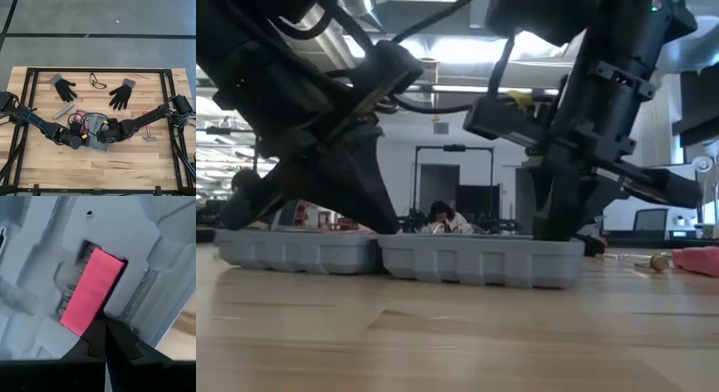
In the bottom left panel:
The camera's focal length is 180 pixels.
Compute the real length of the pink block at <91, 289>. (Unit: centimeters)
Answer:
It comes to about 4.8 centimeters.
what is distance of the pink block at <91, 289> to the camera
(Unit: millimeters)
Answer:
Somewhere near 94 millimeters.
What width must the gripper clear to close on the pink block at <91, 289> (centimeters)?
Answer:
My estimate is 1.7 centimeters.
